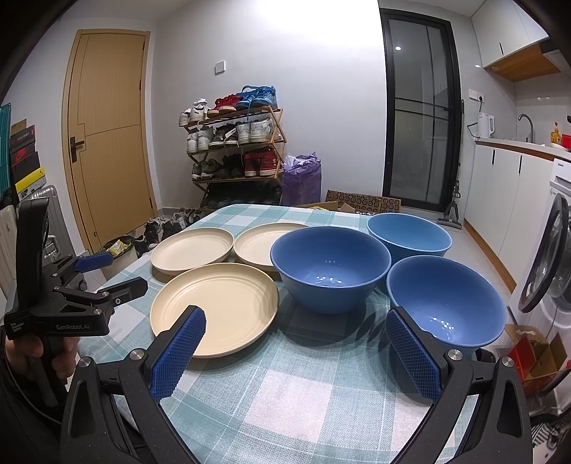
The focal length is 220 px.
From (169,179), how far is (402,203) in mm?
2306

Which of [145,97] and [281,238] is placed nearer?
[281,238]

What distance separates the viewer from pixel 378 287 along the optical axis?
13.92 inches

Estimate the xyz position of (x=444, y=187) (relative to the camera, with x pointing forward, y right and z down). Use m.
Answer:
(1.674, 1.405, -0.558)

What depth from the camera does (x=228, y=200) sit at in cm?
142.2

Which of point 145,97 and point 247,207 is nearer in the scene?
point 247,207

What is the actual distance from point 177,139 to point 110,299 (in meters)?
2.031

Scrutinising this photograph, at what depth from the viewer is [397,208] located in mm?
1279

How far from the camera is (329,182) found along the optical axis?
1.396 metres

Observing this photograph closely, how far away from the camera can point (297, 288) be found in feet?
0.813

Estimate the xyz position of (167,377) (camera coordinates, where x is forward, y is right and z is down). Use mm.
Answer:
(66, -52, 53)

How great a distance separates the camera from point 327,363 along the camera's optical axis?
23.1 cm

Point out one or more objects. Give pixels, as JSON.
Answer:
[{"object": "dark glass door", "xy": [419, 118]}, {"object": "tan wooden door", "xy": [106, 135]}]

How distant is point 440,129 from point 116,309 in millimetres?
2324

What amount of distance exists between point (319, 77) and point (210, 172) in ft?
3.140

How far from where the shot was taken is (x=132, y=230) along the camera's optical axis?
1730 millimetres

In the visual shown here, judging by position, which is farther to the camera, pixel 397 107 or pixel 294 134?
pixel 397 107

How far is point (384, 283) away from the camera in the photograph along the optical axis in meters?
0.362
